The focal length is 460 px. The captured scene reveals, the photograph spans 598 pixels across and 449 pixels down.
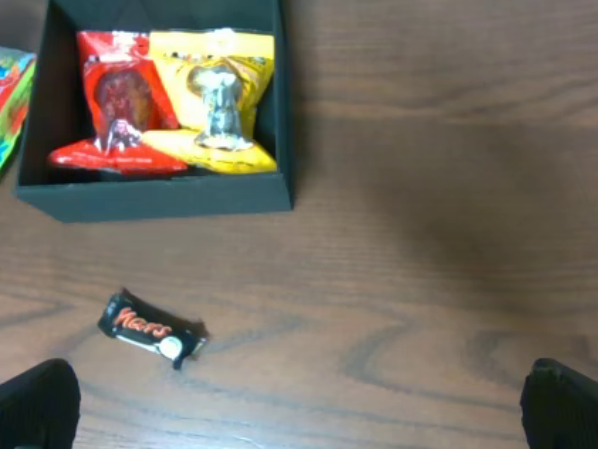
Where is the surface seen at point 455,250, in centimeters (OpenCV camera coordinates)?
(12.7, 2.1, 37.4)

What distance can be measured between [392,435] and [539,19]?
1.297ft

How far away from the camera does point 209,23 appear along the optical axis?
0.418 metres

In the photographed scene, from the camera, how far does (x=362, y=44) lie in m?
0.439

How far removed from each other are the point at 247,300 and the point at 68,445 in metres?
0.280

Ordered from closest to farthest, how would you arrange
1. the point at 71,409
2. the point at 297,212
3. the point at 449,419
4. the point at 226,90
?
the point at 71,409
the point at 449,419
the point at 226,90
the point at 297,212

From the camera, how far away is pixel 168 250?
390 millimetres

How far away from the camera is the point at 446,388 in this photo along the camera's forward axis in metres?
0.343

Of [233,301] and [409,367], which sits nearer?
[409,367]

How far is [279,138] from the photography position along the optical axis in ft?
1.112

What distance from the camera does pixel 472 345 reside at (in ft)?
1.151

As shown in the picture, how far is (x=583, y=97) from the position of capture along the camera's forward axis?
407 mm

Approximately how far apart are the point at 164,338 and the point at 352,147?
0.733 ft

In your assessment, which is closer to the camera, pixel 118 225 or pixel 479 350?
pixel 479 350

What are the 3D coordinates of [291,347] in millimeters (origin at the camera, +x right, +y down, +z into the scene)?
(-6, 96, 359)

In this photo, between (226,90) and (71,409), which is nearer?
(71,409)

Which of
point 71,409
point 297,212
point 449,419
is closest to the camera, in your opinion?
point 71,409

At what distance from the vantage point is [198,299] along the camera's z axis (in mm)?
376

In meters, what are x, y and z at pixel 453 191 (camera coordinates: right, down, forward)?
(0.130, -0.028, 0.389)

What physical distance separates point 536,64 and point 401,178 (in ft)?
0.554

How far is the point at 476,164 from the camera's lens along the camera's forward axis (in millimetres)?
395

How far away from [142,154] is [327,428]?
0.829 ft

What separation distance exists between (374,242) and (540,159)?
0.160 metres
